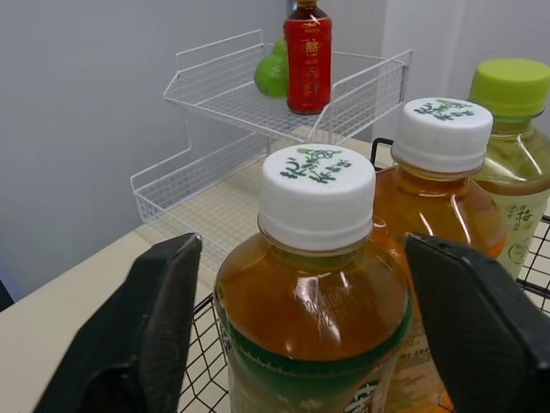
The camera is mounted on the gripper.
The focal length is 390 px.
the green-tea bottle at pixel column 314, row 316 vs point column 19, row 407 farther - Point column 19, row 407
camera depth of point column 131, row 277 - 3.2 inches
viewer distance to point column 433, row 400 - 6.9 inches
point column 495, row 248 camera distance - 5.5 inches
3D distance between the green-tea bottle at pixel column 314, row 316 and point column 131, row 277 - 1.9 inches
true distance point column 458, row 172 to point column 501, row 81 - 2.1 inches
